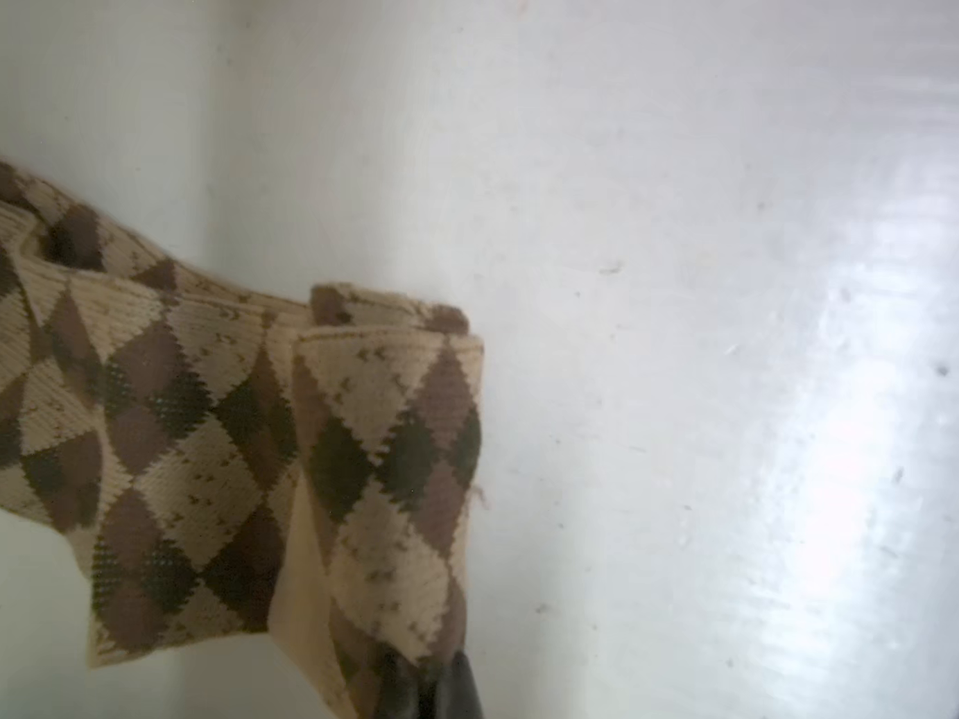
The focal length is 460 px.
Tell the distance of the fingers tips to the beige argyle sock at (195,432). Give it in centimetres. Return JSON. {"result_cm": 7.4}
